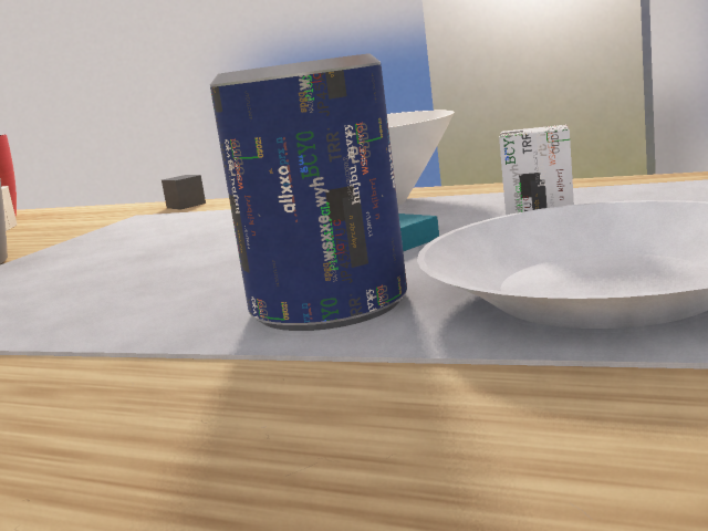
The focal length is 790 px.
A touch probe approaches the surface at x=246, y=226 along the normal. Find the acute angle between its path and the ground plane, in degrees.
0
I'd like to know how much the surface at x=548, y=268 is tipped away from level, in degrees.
1
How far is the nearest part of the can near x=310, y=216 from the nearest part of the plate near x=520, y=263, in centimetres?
0.8
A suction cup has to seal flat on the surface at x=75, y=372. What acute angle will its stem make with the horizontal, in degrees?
90
